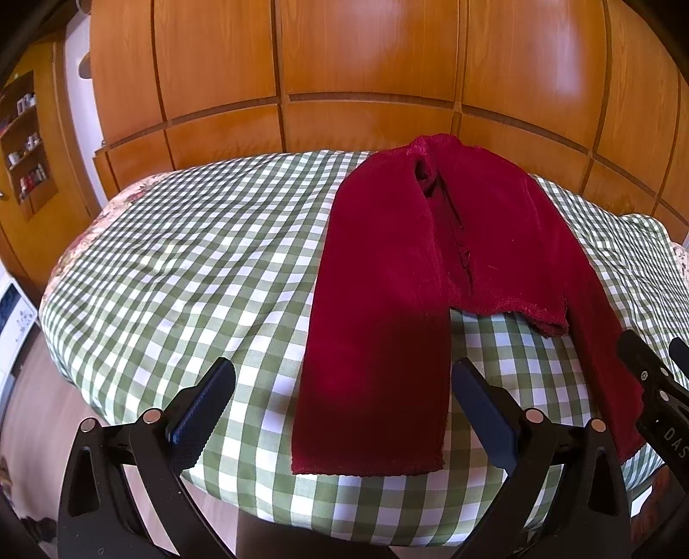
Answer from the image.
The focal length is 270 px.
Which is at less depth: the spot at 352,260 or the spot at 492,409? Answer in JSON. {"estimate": "spot at 492,409"}
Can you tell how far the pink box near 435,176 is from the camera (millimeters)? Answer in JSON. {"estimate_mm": null}
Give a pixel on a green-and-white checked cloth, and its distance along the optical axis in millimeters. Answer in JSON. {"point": [194, 267], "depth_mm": 267}
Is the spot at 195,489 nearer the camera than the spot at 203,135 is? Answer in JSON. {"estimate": true}
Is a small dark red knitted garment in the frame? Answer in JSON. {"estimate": true}
